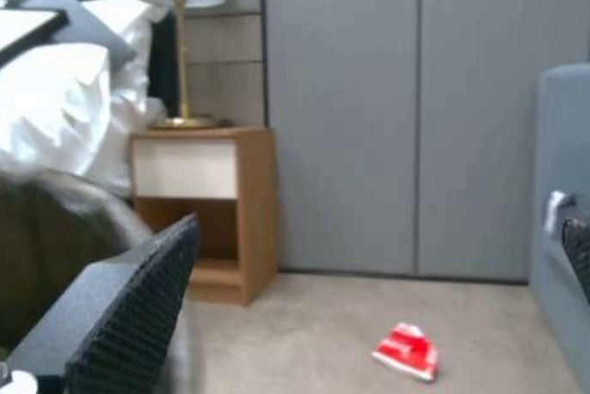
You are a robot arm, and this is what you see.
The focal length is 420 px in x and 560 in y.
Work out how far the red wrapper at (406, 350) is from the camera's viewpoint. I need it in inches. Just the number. 41
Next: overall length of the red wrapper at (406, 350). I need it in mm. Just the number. 146
